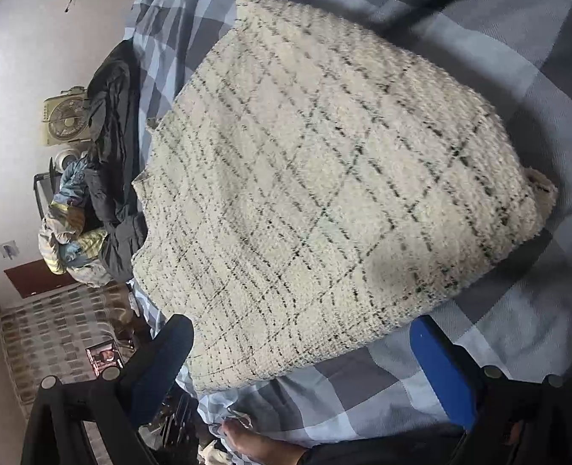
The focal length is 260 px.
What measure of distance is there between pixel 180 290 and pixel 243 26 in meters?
0.302

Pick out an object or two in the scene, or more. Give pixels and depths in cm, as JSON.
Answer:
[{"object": "cream checked garment", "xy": [321, 173], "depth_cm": 12.9}]

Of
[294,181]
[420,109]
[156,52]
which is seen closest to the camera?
[420,109]

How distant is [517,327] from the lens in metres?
0.092

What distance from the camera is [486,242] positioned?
0.068 meters

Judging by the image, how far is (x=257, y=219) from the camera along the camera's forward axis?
0.593ft

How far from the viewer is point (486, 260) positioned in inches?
2.81

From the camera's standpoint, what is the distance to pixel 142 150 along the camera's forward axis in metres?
0.434

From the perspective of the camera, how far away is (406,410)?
5.56 inches

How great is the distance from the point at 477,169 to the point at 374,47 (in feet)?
0.201

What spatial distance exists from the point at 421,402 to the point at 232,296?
178 mm

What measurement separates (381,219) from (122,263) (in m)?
0.641

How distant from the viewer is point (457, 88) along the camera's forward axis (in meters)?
0.063

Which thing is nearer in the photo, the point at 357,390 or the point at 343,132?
the point at 343,132

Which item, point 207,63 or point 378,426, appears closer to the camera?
point 378,426

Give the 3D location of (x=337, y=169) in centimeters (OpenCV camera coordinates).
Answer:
(2.4, -3.0, 11.8)

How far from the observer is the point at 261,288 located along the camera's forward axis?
19.8 centimetres

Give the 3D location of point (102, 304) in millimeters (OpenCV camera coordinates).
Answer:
(-2588, 967, 2900)
